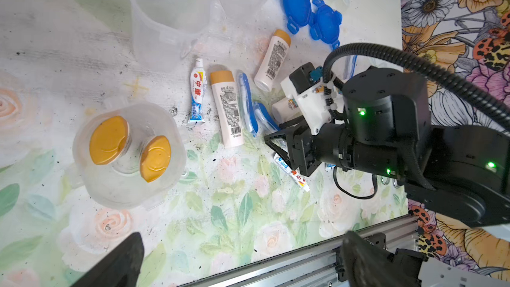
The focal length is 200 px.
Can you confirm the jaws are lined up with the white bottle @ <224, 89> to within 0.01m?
No
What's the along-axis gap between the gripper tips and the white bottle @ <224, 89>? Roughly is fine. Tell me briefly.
Around 0.26m to go.
